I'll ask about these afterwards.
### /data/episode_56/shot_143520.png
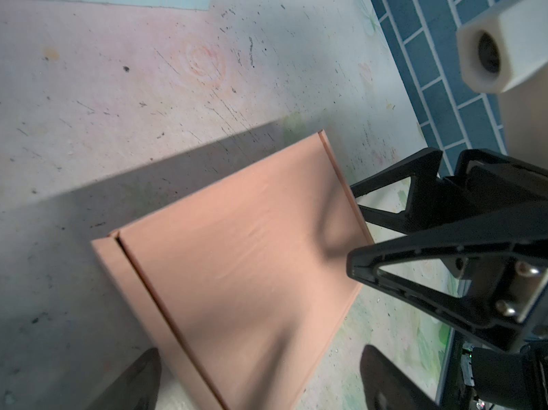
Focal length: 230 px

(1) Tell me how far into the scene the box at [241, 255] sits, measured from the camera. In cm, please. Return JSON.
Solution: {"value_cm": 10.7}
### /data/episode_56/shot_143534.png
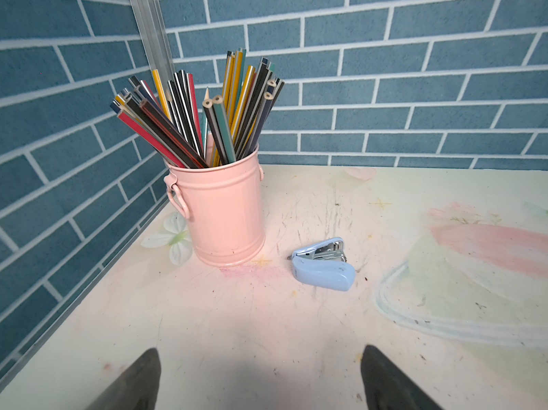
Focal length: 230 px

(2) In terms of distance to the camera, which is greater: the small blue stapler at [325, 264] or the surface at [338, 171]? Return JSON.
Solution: {"value": "surface at [338, 171]"}
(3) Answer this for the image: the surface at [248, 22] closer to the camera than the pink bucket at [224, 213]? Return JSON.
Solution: {"value": false}
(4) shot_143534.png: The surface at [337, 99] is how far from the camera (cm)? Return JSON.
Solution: {"value_cm": 43.7}
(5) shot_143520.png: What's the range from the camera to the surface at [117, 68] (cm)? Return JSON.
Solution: {"value_cm": 13.3}
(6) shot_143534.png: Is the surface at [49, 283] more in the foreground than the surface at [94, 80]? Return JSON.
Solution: {"value": true}
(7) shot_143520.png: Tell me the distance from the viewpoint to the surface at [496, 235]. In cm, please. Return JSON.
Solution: {"value_cm": 9.9}
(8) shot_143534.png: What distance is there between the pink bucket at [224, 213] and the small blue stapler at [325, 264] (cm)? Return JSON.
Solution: {"value_cm": 11.2}
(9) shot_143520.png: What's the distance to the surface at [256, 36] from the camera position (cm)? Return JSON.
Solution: {"value_cm": 22.3}
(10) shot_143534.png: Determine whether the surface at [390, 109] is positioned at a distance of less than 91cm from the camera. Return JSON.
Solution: {"value": true}
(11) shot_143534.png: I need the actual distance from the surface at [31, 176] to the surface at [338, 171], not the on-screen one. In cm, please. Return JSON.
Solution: {"value_cm": 43.1}
